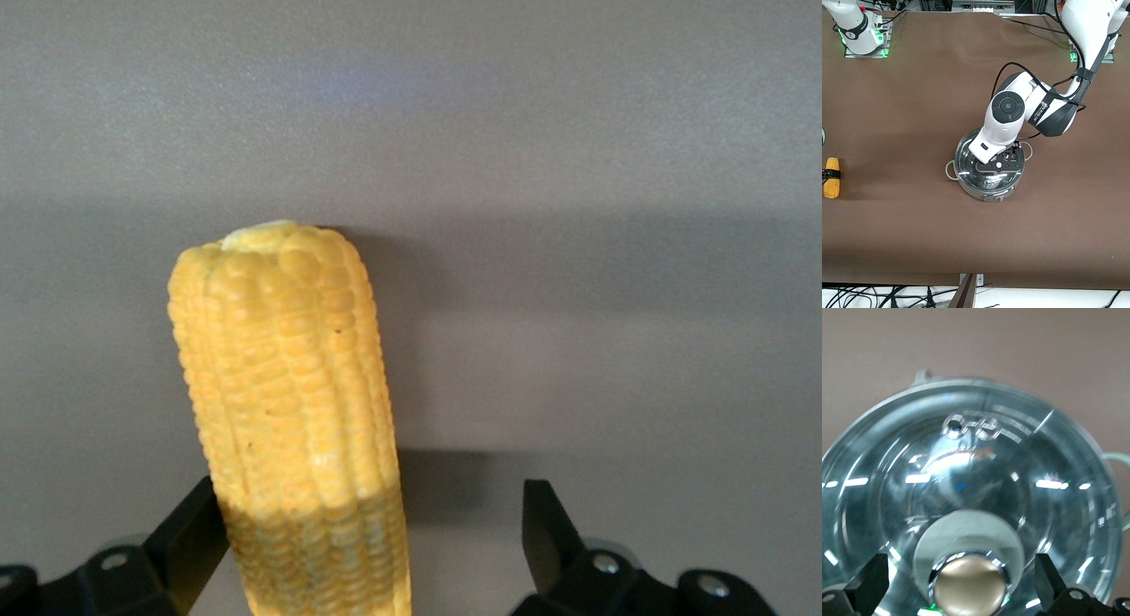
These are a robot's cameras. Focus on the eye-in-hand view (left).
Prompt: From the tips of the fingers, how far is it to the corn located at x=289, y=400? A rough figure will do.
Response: Estimated at 7 cm.

